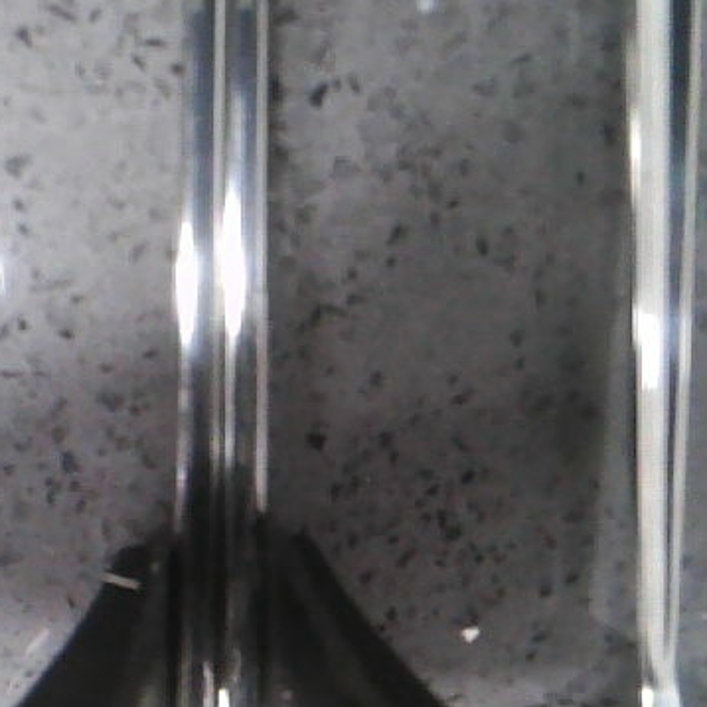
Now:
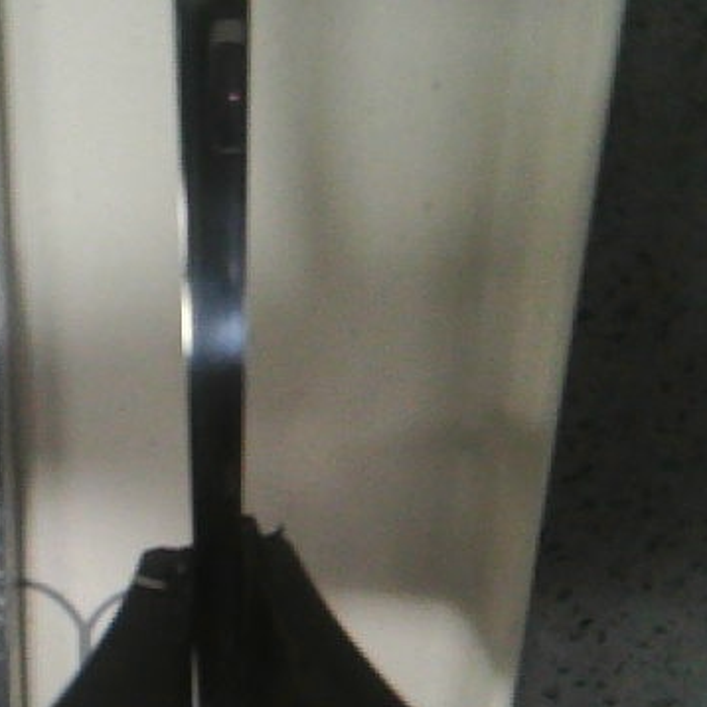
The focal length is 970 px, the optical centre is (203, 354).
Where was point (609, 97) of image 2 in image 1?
out of view
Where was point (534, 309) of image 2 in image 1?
out of view
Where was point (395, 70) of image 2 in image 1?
out of view
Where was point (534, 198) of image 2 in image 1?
out of view
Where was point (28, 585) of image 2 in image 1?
out of view
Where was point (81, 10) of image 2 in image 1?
out of view
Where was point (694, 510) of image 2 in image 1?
out of view
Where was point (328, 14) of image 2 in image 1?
out of view
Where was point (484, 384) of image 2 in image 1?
out of view
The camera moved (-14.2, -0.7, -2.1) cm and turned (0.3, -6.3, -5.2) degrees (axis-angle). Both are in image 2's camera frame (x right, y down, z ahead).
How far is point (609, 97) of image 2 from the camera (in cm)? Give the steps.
In image 1: out of view, so can't triangulate
Depth ≈ 12.8 cm
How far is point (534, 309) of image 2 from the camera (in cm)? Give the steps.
In image 1: out of view, so can't triangulate
Depth ≈ 13.5 cm
